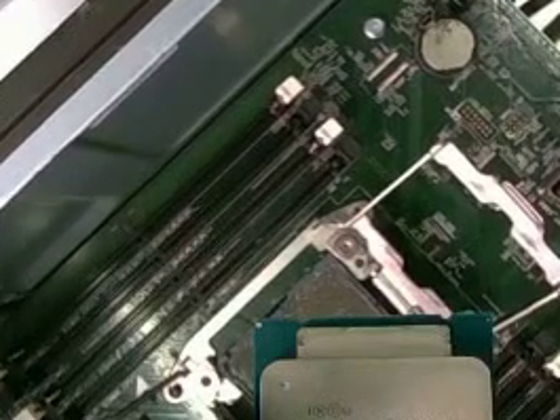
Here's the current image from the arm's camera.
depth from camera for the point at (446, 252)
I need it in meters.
0.309
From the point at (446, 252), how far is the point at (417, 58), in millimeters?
73
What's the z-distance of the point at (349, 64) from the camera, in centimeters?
31.0
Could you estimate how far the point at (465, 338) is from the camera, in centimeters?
16.6
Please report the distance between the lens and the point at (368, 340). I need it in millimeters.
163
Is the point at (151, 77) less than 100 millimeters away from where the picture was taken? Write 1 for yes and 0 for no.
0
